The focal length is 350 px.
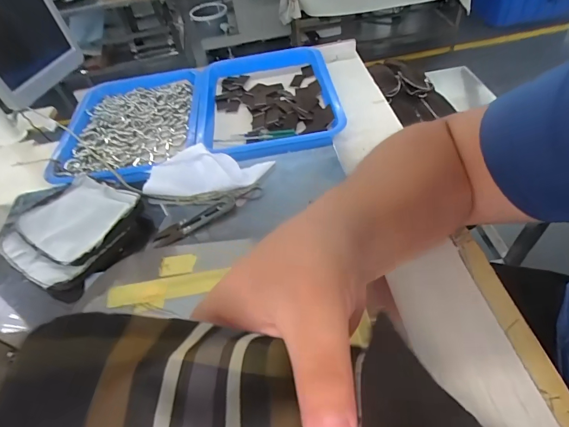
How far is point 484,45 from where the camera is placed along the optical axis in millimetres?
2075

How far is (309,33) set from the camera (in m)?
2.343

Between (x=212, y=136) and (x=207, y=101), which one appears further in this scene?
(x=207, y=101)

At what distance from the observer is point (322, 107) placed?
57.6 cm

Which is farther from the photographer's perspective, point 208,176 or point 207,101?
point 207,101

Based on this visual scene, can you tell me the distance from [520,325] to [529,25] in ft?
7.899

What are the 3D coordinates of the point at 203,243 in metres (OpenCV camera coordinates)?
(-0.093, 0.034, 0.405)

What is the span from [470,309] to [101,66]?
2632 millimetres

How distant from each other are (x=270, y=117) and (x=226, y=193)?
0.623 feet

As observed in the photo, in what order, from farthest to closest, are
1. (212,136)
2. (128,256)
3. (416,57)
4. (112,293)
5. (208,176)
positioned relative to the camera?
(416,57) → (212,136) → (208,176) → (128,256) → (112,293)

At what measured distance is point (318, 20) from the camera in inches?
85.52

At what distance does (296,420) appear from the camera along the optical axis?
5.71 inches

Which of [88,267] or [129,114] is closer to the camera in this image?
[88,267]

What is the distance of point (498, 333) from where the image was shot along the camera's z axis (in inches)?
12.75

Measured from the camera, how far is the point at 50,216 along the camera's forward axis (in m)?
0.436

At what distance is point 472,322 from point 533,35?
2.449 meters

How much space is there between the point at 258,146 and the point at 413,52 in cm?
198.4

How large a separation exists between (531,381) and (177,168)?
43.9 centimetres

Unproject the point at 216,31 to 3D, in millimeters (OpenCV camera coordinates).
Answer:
(-455, -1216, 2358)

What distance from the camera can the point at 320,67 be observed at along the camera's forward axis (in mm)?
637

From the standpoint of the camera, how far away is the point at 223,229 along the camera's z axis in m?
0.414

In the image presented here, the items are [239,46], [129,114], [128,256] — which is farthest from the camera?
[239,46]

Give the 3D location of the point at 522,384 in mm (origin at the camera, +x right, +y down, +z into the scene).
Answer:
(198, 142, 295)
